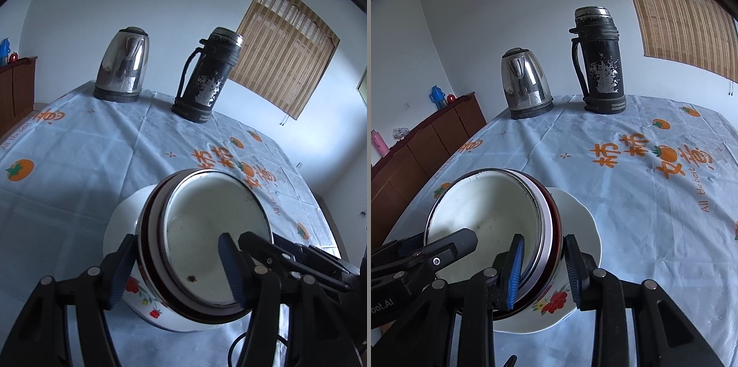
Farther one, the brown sideboard @ column 407, row 169 or point column 426, row 92?
=> point column 426, row 92
distance from camera to point column 528, row 112? (in mm) Just the number.
=> 535
Determine whether the dark red-rimmed bowl @ column 555, row 223 is positioned farther from the camera than point column 639, row 159. Answer yes or no.
=> No.
From the camera's viewpoint, is the inner bowl @ column 489, row 220 closer in than point column 417, row 187? Answer yes or no.
=> Yes.
Which one is more distant from the lens: point column 607, row 272 or point column 440, row 114?
=> point column 440, row 114
